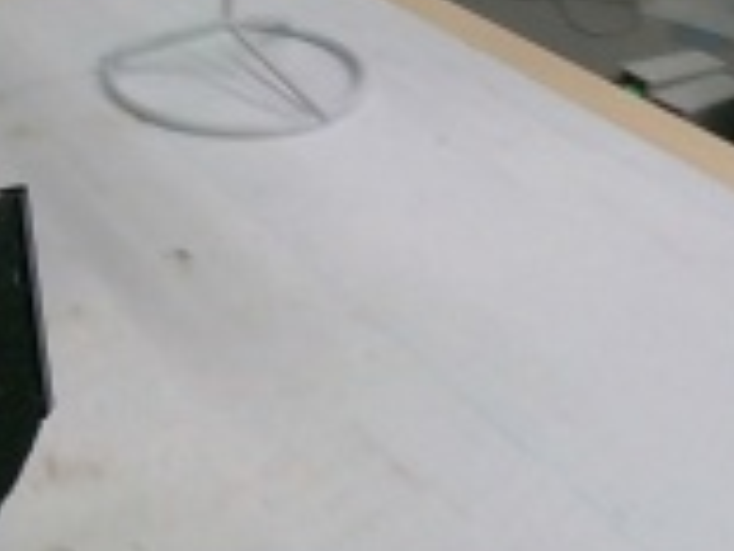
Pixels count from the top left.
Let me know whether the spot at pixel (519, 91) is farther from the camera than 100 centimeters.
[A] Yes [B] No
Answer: B
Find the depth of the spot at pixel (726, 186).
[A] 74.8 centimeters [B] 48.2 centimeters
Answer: B
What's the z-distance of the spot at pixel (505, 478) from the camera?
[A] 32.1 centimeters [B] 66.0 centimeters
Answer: A
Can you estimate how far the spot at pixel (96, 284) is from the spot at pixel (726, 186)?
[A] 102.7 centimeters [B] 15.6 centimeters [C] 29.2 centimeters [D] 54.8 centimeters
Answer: C
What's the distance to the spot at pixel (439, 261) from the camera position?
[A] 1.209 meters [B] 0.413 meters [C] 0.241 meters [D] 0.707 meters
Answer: B
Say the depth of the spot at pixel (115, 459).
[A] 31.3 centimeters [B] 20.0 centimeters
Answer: A
